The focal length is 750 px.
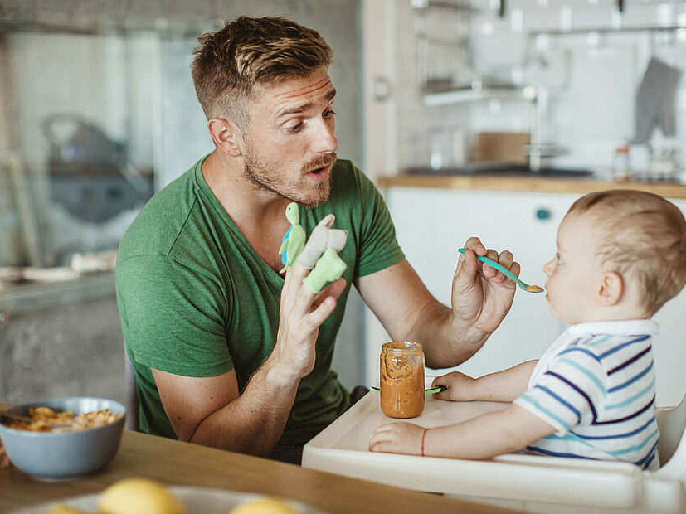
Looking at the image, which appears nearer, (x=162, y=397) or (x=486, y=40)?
(x=162, y=397)

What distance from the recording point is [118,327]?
238cm

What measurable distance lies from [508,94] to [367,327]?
1.35 m

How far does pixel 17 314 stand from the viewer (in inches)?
81.7

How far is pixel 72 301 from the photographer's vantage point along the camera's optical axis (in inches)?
88.2

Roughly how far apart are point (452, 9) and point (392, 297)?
2.45 m

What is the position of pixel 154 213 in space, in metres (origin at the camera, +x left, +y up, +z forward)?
(0.35, 0.08, 1.39)

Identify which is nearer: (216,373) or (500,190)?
(216,373)

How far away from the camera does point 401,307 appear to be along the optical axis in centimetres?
166

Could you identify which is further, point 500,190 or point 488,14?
point 488,14

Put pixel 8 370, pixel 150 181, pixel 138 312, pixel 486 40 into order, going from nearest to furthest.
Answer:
pixel 138 312
pixel 8 370
pixel 150 181
pixel 486 40

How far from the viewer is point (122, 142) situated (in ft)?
8.18

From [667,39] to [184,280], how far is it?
9.45ft

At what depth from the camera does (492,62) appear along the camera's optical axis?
3726 mm

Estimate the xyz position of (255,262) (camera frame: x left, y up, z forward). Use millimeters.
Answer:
(166, -10, 1415)

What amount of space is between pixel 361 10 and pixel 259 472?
2.68m

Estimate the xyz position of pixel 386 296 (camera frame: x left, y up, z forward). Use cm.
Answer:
(-10, -9, 167)

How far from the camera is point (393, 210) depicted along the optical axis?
320cm

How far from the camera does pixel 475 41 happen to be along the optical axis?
12.5 feet

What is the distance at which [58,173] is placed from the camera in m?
2.31

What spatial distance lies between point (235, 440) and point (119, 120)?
1.55 meters

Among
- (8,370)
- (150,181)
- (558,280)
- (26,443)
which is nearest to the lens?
(26,443)

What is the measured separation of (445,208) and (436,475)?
216cm
